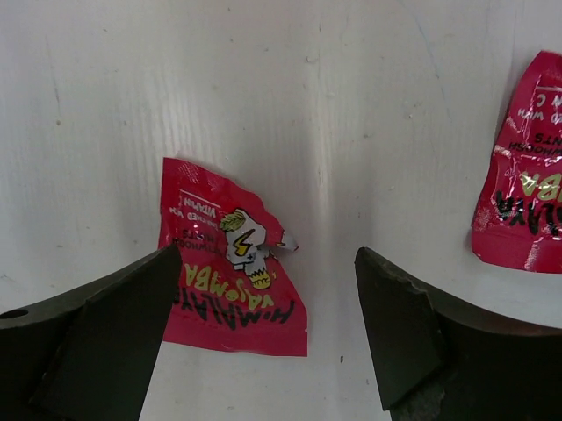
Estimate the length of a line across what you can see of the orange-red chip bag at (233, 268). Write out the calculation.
Actual size ≈ 9.4 cm
Edges: (233, 182), (233, 351)
Size in the image = 351 - 182 = 169 px
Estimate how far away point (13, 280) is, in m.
0.192
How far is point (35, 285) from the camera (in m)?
0.192
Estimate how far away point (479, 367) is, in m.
0.056
